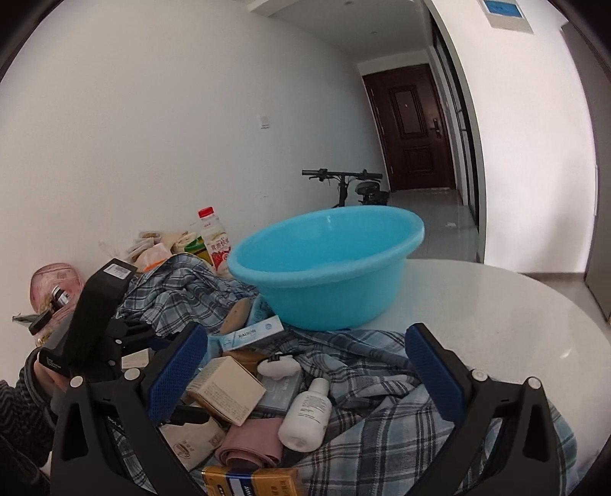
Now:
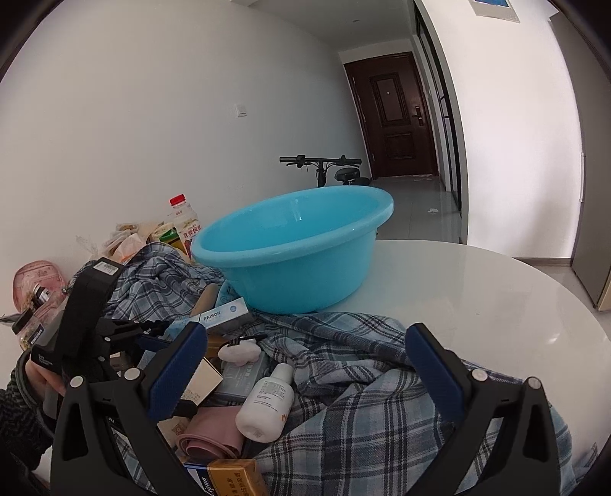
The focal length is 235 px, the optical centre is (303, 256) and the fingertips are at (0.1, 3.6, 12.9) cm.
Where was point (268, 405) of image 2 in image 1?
[311, 417]
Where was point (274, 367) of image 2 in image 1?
[311, 381]
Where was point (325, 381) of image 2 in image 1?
[363, 394]
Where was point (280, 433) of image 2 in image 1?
[320, 442]
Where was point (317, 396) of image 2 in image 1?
[353, 409]
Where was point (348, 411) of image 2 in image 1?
[384, 422]
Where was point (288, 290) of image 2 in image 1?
[324, 309]
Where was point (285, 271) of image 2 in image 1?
[321, 292]
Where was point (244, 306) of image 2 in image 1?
[279, 323]
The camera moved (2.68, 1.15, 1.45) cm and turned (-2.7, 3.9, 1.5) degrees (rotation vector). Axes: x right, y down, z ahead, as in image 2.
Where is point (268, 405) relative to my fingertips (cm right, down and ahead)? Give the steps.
Same point in image 1: (311, 417)
Lens distortion: too large to triangulate
Estimated depth: about 15.8 cm
Right of the camera: about -2.8 cm
Down from the camera: about 11.9 cm
From the fingertips = (right, down, depth) - fingertips = (-2.8, 11.9, 15.8) - (0.1, 3.6, 12.9) = (-2.9, 8.3, 2.9) cm
Would closing now pinch that exact spot? no
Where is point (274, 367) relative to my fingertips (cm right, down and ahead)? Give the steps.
Same point in image 1: (311, 381)
Lens distortion: too large to triangulate
Estimated depth: about 24.0 cm
Right of the camera: about -3.3 cm
Down from the camera: about 12.4 cm
From the fingertips = (right, down, depth) - fingertips = (-3.3, 12.4, 24.0) - (0.1, 3.6, 12.9) = (-3.4, 8.8, 11.1) cm
Would closing now pinch that exact spot? no
